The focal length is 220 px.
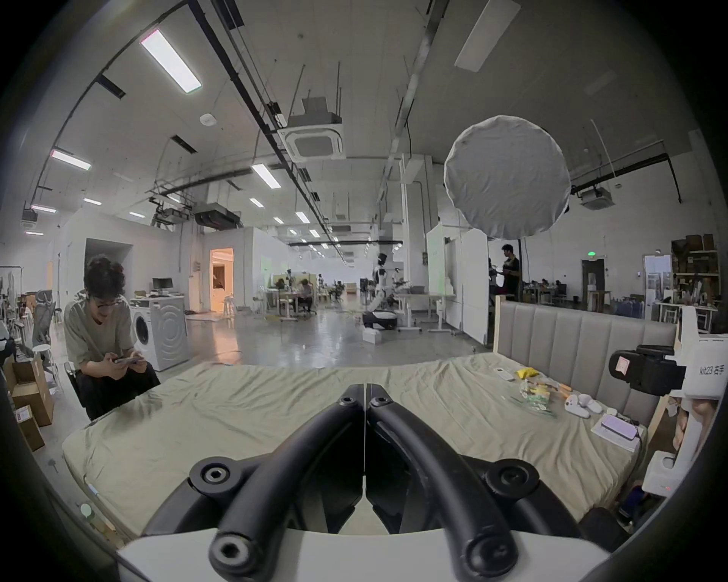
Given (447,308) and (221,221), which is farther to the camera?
(221,221)

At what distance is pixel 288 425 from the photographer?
63.0cm

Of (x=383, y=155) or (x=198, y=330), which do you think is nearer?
(x=198, y=330)

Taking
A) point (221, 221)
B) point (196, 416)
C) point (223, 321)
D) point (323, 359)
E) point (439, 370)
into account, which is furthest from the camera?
point (221, 221)

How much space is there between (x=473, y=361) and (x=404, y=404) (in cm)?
63.8

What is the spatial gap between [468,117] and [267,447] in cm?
672.2

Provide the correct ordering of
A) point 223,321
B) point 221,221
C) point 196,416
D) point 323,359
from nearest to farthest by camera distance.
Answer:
1. point 196,416
2. point 323,359
3. point 223,321
4. point 221,221

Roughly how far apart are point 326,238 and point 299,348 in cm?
604.8

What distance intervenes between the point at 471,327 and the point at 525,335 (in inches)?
97.41

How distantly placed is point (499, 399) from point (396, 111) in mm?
6111

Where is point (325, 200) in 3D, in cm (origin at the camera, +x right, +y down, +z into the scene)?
(-173.0, -408.0, 894.2)

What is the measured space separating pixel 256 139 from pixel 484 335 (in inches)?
284.83

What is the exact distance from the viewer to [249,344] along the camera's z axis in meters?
3.27

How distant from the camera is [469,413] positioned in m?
0.66

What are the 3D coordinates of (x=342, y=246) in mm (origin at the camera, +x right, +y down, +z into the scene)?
(-863, -1751, 8208)

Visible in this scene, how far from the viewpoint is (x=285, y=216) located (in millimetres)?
7926

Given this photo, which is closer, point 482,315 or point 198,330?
point 482,315

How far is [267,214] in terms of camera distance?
25.287 ft

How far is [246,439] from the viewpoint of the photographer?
516 millimetres

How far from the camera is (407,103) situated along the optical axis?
9.764 feet

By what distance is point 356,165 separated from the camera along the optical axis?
267.41 inches

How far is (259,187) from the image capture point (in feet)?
22.82

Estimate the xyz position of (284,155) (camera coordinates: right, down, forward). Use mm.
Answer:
(-1902, -3269, 4276)
